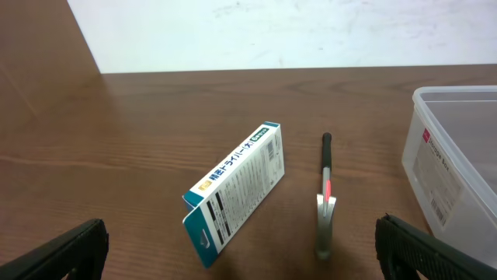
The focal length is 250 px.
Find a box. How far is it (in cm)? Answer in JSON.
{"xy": [223, 198], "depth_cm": 23.0}
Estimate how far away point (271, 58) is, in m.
0.595
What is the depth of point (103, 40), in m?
0.632
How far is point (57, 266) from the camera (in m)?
0.066
